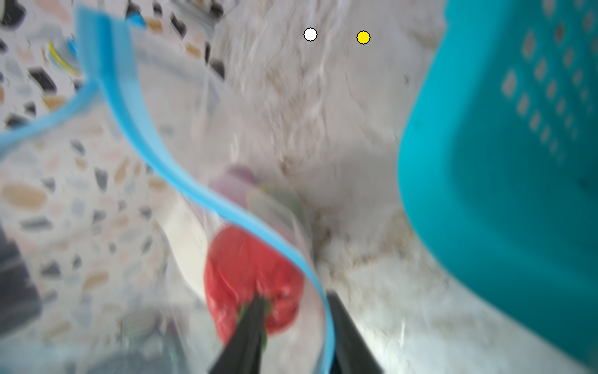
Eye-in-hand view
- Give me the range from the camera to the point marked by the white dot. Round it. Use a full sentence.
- The z-distance from the camera to the point marked by the white dot is 27 centimetres.
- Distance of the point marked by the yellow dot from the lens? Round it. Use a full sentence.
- The photo places the point marked by the yellow dot at a depth of 21 centimetres.
